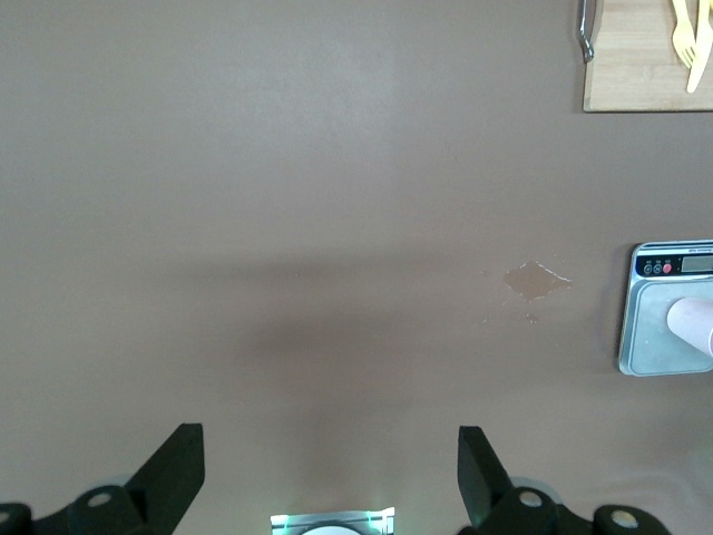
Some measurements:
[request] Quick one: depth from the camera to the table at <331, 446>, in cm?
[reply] About 65.1 centimetres.
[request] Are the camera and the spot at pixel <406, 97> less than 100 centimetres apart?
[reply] yes
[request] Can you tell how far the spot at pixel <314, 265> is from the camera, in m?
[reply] About 0.583 metres from the camera.
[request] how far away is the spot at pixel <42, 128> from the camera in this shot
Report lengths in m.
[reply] Somewhere near 0.512 metres.
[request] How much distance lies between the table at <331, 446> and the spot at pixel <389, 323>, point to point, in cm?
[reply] The distance is about 21.2 centimetres.
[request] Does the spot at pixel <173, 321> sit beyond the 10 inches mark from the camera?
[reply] yes
